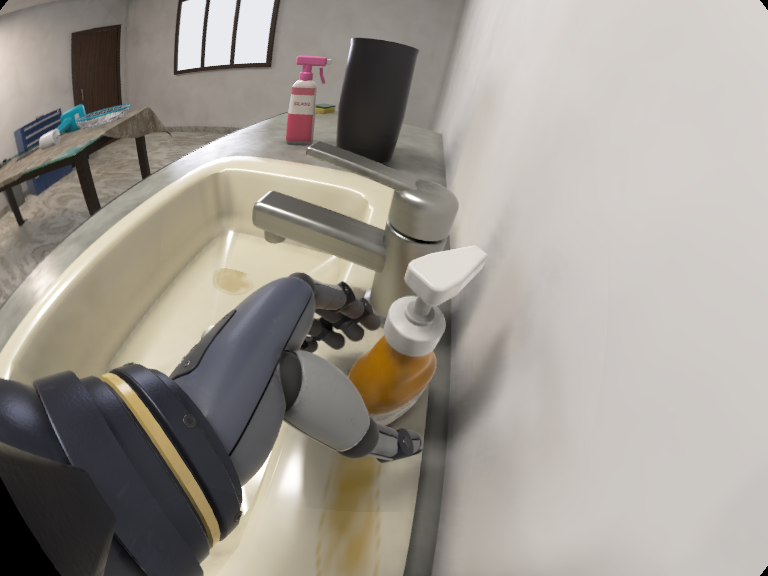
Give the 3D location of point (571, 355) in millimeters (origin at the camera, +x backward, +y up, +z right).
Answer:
(-100, -28, 79)

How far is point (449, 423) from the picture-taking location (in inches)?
8.62

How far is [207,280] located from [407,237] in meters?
0.400

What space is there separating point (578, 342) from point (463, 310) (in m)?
0.178

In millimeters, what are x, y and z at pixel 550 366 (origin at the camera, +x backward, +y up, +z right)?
(-113, -36, 77)

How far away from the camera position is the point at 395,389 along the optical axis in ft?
0.530

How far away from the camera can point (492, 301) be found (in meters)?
0.207

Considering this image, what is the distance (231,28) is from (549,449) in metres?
4.347

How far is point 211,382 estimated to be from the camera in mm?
68

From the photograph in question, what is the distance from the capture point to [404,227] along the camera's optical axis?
8.11 inches

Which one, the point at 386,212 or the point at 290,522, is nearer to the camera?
the point at 290,522

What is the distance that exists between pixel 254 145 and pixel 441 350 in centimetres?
66.7

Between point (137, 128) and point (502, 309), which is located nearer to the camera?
point (502, 309)

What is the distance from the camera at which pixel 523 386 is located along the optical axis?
131 millimetres

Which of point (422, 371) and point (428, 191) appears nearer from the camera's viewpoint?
point (422, 371)

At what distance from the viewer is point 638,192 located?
0.073m

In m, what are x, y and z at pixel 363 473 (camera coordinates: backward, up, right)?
(-0.173, -0.132, -0.015)

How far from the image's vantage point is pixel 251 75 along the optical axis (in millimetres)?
2607

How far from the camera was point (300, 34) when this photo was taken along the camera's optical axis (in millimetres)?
2245

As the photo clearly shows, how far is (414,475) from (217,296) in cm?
40.6

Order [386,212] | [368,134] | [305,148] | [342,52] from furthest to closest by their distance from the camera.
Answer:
[342,52] → [305,148] → [368,134] → [386,212]

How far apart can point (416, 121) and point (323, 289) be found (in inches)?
130.44

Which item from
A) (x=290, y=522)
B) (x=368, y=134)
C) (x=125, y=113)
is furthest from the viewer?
(x=125, y=113)
